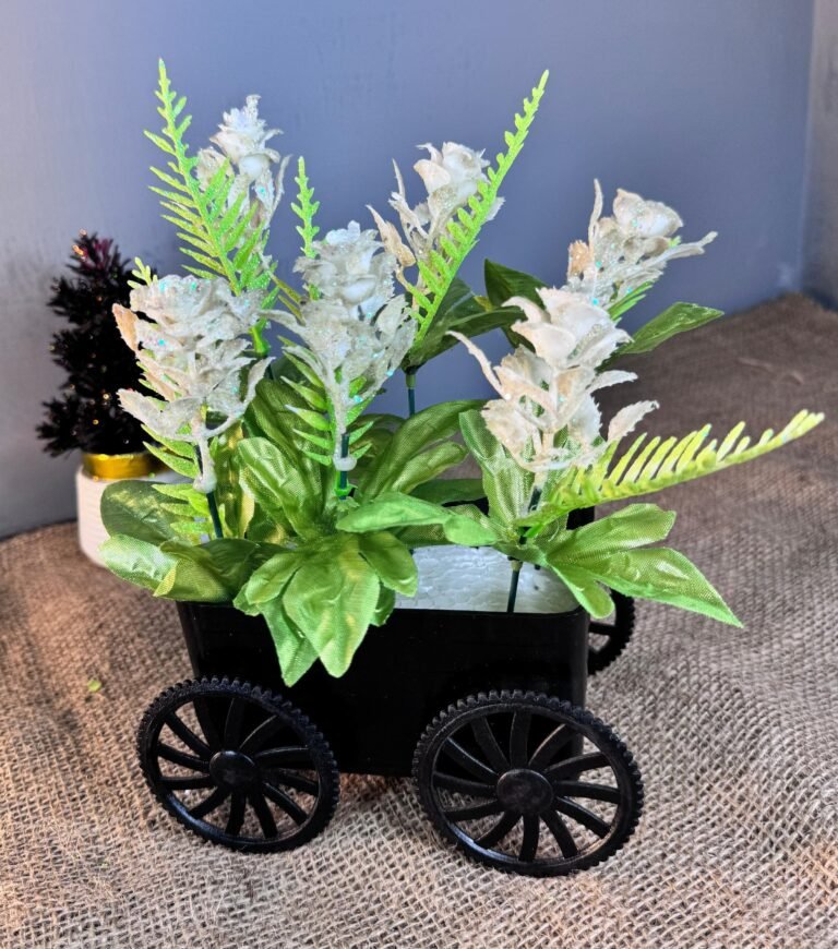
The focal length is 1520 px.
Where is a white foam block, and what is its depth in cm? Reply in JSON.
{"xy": [481, 584], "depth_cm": 45.5}
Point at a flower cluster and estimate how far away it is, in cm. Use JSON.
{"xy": [350, 324], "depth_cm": 39.5}
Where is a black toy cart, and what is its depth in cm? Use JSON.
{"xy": [404, 723], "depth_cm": 44.5}
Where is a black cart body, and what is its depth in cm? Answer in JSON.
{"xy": [400, 672], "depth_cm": 43.5}
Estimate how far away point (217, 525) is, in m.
0.432
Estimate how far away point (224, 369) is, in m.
0.398
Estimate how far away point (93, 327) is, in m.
0.566
